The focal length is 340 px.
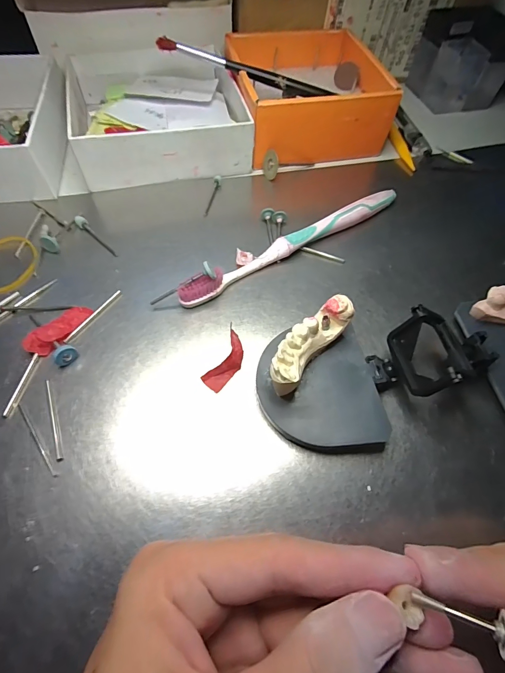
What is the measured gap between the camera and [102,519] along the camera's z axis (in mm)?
153

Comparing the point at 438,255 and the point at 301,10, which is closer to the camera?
the point at 438,255

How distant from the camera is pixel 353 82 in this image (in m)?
0.30

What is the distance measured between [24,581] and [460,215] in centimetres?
35.0

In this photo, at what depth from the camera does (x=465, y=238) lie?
0.842 ft

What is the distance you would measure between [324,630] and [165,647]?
42 millimetres

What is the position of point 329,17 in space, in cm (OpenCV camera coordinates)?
(7.1, -29.2, 31.3)

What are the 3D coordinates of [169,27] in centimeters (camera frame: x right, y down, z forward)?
(-7.4, -27.5, 30.5)

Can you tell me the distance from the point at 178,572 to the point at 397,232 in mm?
250

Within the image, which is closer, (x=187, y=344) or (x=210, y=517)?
(x=210, y=517)

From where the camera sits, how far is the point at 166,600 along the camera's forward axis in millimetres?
96

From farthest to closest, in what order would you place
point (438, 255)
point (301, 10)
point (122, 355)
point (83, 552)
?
point (301, 10) > point (438, 255) > point (122, 355) > point (83, 552)

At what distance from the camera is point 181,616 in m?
0.10

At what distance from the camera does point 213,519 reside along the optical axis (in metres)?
0.16

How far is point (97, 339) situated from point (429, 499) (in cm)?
19.3

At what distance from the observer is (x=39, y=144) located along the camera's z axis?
0.788 ft

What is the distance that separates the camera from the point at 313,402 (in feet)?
0.56

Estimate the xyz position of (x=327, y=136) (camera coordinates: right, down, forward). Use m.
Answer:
(0.061, -0.162, 0.278)

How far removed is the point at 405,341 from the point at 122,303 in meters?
0.16

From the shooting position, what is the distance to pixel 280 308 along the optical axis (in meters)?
0.21

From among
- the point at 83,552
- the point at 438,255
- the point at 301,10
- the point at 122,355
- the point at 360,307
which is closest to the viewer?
the point at 83,552

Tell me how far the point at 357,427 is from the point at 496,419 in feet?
0.27
